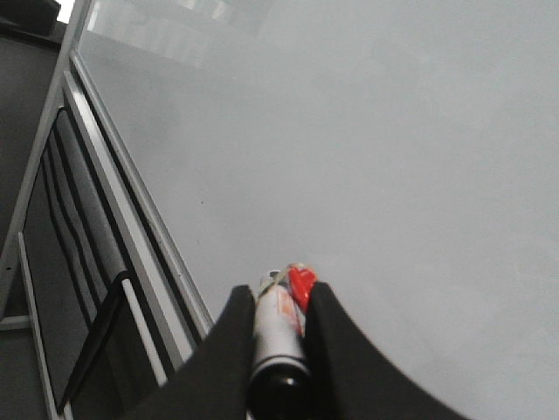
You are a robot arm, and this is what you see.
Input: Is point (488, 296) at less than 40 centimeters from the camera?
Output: yes
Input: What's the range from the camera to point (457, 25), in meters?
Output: ~0.227 meters
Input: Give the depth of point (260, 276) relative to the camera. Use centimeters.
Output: ~32.5 centimeters
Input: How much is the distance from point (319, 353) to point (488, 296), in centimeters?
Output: ~15.0 centimeters
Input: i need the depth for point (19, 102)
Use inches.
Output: ~31.2 inches
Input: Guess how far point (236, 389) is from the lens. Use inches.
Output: ~2.7 inches
